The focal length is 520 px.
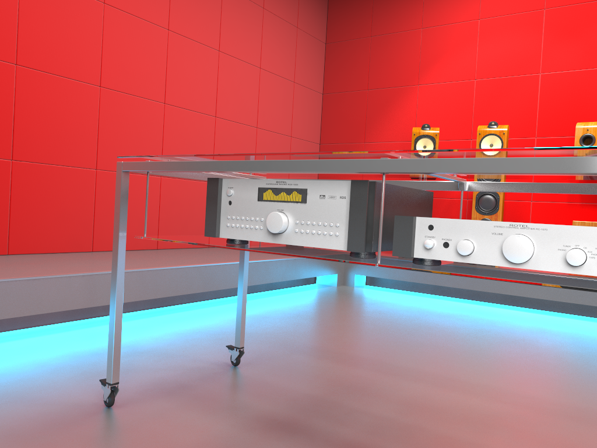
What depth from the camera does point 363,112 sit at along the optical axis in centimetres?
491

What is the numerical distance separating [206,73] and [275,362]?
2.58 meters

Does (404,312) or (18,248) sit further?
(404,312)

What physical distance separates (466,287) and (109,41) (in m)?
2.81

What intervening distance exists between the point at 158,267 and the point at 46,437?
4.48 ft

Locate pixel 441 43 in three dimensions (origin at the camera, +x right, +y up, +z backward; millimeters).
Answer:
(1238, 1567, -4490)

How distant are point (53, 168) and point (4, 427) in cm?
195

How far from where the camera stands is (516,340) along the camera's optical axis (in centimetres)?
252

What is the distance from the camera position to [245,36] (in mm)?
4171

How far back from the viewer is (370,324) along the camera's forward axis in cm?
272

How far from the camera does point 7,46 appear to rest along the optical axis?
267 cm

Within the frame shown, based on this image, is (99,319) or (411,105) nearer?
(99,319)

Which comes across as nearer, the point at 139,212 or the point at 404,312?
the point at 404,312

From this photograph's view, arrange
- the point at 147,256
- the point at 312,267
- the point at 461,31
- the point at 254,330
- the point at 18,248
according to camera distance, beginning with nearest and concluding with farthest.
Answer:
the point at 254,330
the point at 18,248
the point at 147,256
the point at 312,267
the point at 461,31

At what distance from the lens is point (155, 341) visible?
2.13 meters

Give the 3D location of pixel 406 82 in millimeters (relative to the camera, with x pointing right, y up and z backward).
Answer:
(972, 1277, -4670)

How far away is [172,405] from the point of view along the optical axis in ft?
4.80

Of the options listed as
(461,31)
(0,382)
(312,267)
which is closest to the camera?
(0,382)

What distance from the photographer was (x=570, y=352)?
7.74 ft

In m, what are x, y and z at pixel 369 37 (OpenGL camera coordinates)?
(0.67, 1.76, -4.88)

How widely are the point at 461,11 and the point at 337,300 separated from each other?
2.76 metres

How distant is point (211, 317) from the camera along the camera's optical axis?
2.65m

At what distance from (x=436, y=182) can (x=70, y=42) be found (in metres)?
2.44
